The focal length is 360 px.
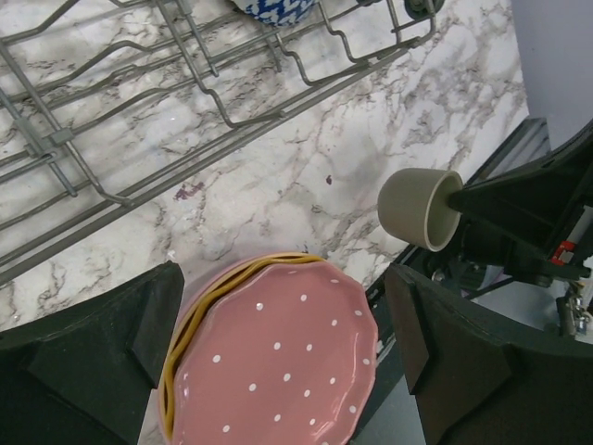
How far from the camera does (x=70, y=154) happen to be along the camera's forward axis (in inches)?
9.30

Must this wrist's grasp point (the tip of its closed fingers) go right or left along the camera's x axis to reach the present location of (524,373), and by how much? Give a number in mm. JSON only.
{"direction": "right", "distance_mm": 45}

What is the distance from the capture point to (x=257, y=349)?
0.283 meters

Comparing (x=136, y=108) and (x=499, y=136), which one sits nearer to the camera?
(x=136, y=108)

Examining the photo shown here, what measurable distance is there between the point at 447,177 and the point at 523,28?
466 mm

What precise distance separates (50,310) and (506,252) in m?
0.486

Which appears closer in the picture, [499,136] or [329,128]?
[329,128]

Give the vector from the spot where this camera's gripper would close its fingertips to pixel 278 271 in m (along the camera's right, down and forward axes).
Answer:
(-0.010, 0.015, 0.134)

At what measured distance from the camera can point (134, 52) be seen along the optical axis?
253 millimetres

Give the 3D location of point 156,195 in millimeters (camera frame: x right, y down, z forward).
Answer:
(-71, -16, 180)

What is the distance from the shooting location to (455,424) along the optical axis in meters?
0.089

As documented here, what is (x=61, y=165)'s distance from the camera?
234 millimetres

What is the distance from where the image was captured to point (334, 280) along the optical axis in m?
0.316

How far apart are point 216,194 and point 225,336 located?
0.114 metres

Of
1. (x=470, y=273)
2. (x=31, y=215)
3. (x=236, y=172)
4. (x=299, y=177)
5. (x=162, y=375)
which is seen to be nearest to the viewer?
(x=31, y=215)

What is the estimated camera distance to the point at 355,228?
403mm

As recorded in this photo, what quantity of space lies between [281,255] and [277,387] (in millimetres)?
110

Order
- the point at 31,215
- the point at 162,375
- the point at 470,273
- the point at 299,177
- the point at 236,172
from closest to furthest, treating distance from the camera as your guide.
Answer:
the point at 31,215 < the point at 162,375 < the point at 236,172 < the point at 299,177 < the point at 470,273

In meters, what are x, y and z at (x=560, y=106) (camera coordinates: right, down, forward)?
(0.451, -0.209, 0.622)

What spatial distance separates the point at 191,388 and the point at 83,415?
18.3cm

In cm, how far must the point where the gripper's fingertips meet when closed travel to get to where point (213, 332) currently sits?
13.5

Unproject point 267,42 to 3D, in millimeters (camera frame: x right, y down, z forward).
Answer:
(-27, -155, 302)

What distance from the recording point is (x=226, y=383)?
0.885ft

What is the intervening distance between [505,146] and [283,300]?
0.497 m

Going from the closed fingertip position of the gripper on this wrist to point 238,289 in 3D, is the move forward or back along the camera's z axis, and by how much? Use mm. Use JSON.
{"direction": "forward", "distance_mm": 109}

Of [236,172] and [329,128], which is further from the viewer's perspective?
[329,128]

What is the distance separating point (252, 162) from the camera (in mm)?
318
